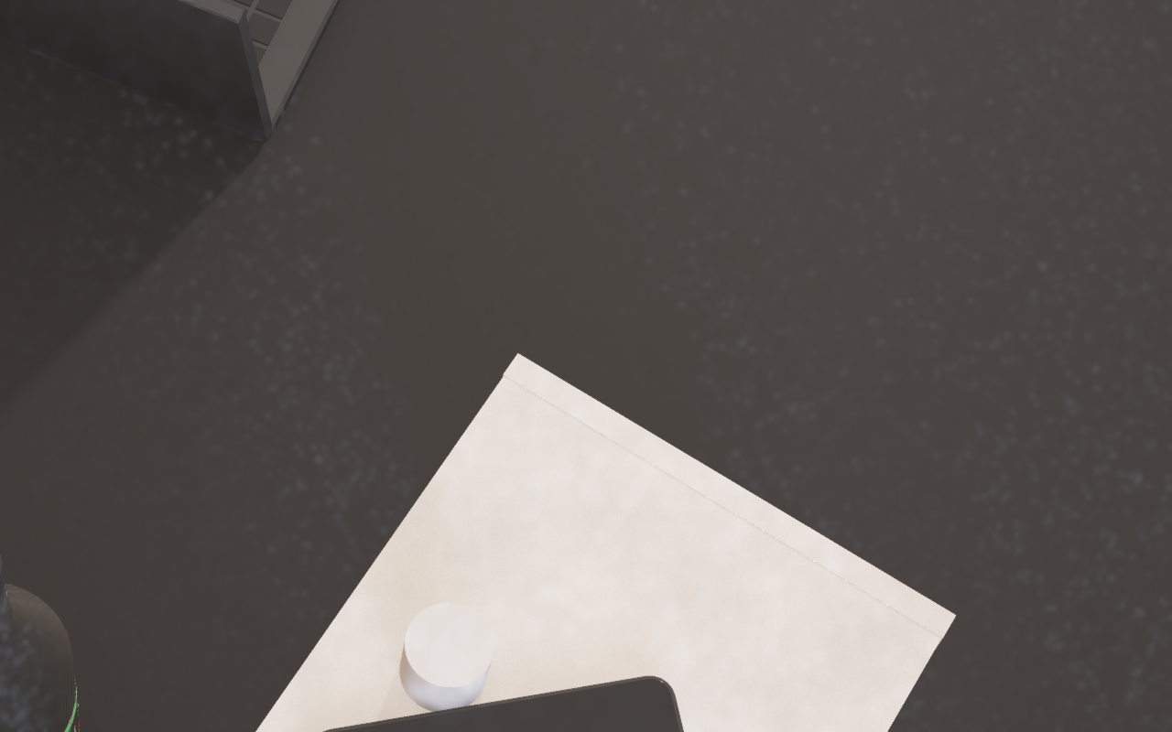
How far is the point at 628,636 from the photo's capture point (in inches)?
45.74

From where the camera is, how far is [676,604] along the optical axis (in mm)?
1170

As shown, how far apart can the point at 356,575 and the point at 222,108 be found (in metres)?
0.262

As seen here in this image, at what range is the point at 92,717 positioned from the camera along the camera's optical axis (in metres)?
1.391

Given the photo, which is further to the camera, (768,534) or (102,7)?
(102,7)

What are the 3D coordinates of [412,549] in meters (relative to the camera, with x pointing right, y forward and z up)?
(-0.071, 1.166, -0.075)

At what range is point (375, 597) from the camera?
45.48 inches

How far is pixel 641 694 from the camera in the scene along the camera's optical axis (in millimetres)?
1143

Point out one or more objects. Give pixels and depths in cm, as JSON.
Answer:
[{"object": "cap", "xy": [446, 657], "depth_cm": 111.5}]

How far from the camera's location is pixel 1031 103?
1615 millimetres

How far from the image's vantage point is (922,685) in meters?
1.453

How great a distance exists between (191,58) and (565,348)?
25.0 cm

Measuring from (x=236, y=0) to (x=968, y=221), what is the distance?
42.2 cm

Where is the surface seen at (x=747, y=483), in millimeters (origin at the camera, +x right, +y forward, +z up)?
(85, 1490, -62)

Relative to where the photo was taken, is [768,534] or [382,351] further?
[382,351]

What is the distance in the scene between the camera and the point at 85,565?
142.5cm

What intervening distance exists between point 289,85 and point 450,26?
10.2 centimetres

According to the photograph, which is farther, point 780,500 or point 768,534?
point 780,500
